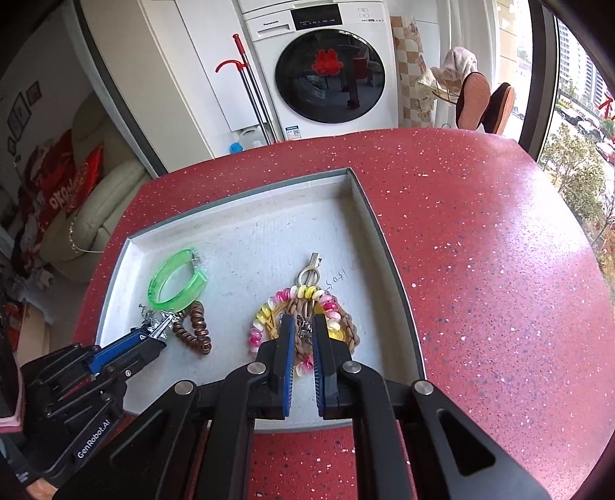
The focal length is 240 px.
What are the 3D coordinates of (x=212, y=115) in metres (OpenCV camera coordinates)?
(-0.413, -0.689, 0.895)

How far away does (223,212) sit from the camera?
0.25 meters

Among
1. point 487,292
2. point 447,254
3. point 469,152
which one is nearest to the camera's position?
point 487,292

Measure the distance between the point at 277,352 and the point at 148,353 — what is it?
12.5 cm

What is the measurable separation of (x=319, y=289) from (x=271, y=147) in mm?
278

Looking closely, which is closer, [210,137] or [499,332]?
[499,332]

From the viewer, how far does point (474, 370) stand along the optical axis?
12.6 cm

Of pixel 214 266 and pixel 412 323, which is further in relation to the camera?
pixel 214 266

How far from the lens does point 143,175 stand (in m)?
0.93

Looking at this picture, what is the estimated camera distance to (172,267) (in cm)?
23.6

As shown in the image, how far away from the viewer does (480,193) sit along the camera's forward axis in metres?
0.21

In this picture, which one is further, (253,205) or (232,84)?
(232,84)

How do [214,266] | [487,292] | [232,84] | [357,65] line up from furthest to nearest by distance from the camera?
[232,84] → [357,65] → [214,266] → [487,292]

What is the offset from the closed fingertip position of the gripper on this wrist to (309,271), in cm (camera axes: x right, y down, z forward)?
(0.6, -2.9, 6.6)

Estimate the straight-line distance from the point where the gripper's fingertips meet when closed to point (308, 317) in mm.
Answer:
37

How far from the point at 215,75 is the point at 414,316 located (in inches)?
48.54

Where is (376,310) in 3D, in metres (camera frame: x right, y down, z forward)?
(0.057, 0.036, 0.169)

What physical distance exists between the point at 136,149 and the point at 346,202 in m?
1.10

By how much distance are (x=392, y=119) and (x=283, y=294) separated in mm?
1217

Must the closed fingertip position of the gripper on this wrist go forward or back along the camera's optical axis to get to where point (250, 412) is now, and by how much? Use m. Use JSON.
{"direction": "back", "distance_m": 0.065}

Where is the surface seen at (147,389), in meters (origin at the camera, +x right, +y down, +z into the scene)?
(-0.150, 0.123, 0.169)

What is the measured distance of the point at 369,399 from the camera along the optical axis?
0.06m

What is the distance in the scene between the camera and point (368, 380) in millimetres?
73

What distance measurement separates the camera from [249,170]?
0.33 m

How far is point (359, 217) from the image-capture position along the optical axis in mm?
218

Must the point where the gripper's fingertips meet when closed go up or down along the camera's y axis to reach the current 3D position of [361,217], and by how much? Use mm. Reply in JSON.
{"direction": "up", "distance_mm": 79}

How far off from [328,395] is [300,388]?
0.09 metres
